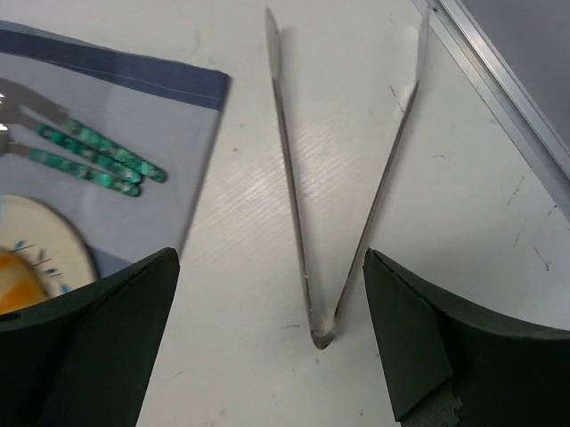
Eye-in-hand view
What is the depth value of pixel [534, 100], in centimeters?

27.8 cm.

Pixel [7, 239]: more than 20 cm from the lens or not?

Yes.

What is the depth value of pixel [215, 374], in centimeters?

31.4 cm.

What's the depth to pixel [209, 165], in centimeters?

31.3 cm.

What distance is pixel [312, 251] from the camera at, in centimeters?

29.8 cm.

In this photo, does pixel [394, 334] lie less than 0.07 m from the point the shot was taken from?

No.

